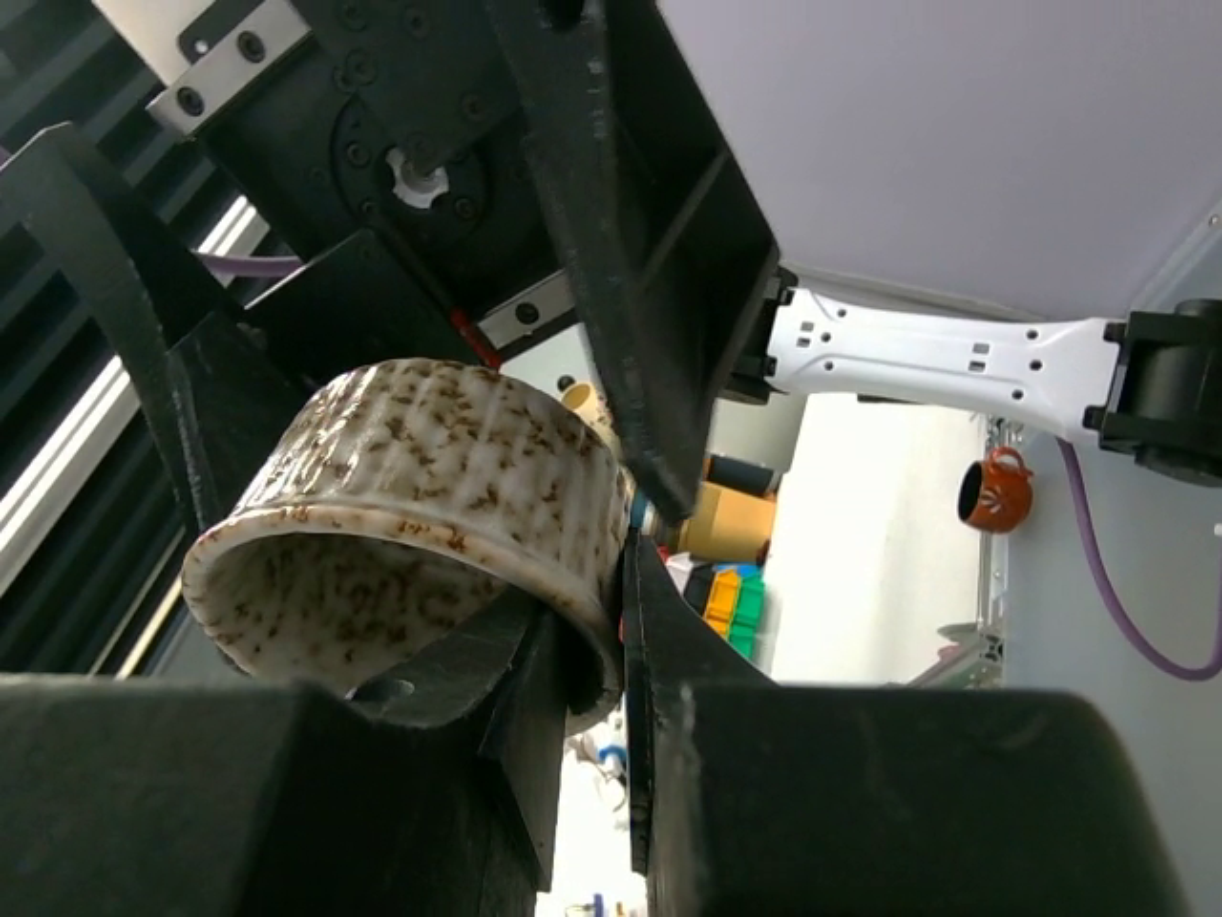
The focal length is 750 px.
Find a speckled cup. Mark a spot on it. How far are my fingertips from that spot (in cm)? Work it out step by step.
Where the fingertips would meet: pixel (598, 548), depth ~ 14.9 cm
Speckled cup: pixel (426, 486), depth ~ 10.7 cm
Ahead = object depth - fingertip depth = 10.7 - 14.9 = -4.2 cm
Right of the fingertips ~ -2.3 cm
Down from the fingertips ~ -1.4 cm
Straight-line distance = sqrt(ahead**2 + right**2 + down**2) = sqrt((-4.2)**2 + (-2.3)**2 + (-1.4)**2) = 5.0 cm
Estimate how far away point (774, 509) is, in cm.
268.9
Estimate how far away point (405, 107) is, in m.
0.153
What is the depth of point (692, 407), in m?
0.120
